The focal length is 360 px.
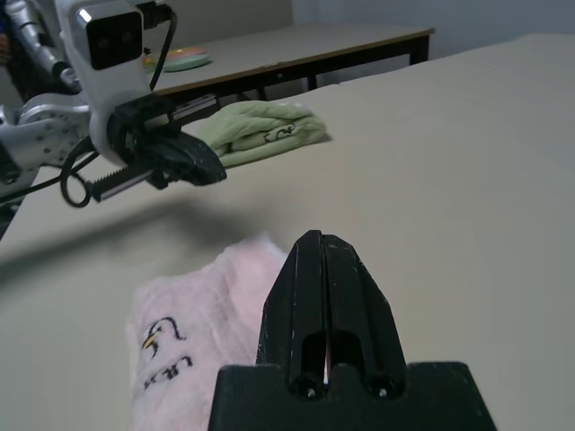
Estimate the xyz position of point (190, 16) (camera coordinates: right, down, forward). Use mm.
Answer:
(-496, -1092, 1893)

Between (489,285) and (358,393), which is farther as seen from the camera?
(489,285)

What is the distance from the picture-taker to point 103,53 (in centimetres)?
24.0

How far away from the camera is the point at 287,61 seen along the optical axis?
1055 millimetres

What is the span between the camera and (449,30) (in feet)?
4.46

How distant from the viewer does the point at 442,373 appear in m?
0.06

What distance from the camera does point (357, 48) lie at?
3.728 feet

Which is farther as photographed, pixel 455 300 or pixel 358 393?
pixel 455 300

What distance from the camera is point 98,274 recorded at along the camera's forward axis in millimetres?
306

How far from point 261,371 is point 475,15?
5.173 ft

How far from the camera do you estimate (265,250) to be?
261mm

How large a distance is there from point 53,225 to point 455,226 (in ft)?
1.36

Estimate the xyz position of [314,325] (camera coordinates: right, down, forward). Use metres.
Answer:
(0.007, 0.024, 0.078)

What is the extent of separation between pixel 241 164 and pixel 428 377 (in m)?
0.43

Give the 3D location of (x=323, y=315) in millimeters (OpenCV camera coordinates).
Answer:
(10, 23, 82)

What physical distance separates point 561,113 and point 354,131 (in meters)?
0.28

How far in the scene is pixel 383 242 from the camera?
29.4cm

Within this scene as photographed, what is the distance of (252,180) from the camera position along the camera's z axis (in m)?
0.43

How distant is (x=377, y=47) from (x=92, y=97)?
1130mm

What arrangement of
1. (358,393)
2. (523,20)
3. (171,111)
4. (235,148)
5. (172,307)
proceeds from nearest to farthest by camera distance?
(358,393) → (172,307) → (171,111) → (235,148) → (523,20)

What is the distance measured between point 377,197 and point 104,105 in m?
0.26

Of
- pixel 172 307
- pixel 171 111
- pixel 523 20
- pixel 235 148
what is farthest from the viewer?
pixel 523 20

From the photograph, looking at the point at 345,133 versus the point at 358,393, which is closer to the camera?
the point at 358,393
